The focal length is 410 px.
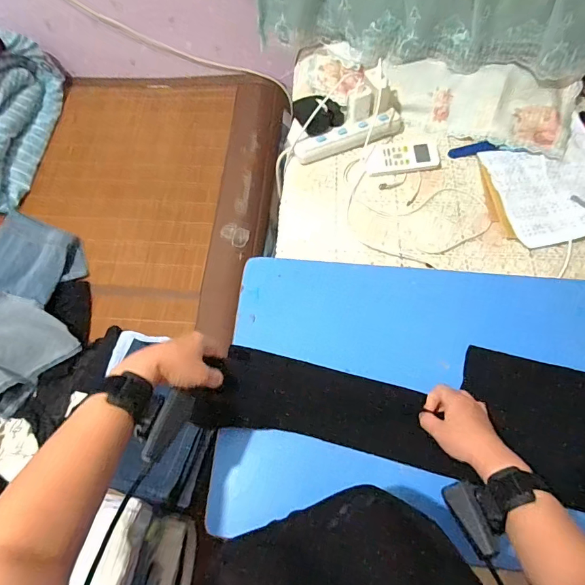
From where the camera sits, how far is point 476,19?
0.712 m

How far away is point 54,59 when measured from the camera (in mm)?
1276

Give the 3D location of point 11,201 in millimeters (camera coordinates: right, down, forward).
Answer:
(-778, -251, 1128)

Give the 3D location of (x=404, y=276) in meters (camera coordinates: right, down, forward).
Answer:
(0.185, -0.026, 0.672)

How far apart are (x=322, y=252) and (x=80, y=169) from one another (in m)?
0.909

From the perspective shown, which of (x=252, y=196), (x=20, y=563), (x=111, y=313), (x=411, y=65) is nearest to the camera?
(x=20, y=563)

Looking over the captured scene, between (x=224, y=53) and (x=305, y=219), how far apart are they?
0.827 meters

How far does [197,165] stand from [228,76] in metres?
0.360

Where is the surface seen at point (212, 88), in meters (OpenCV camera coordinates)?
(-0.260, -0.663, 1.321)

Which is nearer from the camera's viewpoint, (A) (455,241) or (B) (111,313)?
(A) (455,241)

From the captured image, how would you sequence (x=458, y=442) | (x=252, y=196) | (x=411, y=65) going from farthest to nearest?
1. (x=252, y=196)
2. (x=411, y=65)
3. (x=458, y=442)

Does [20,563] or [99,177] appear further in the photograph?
[99,177]

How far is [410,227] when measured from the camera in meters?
0.711

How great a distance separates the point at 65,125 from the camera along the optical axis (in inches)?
50.27

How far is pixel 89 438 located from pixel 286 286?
0.372m

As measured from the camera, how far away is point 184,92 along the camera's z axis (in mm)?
1324

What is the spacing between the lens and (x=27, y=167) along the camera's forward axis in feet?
3.981

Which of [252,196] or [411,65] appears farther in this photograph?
[252,196]

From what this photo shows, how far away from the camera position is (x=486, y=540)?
0.401 meters

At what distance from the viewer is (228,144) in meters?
1.215

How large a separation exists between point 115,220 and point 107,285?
20.5cm

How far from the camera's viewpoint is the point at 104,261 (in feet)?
3.559

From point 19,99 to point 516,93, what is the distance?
4.276 feet
